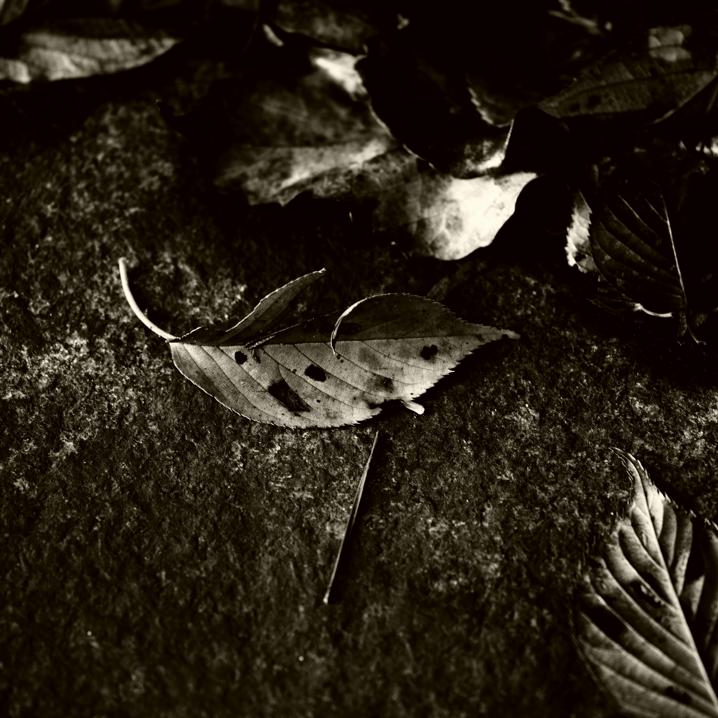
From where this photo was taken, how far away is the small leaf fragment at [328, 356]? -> Approx. 10.0 in.
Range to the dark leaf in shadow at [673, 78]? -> Approx. 10.8 in.
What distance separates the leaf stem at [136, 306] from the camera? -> Approx. 10.5 in.
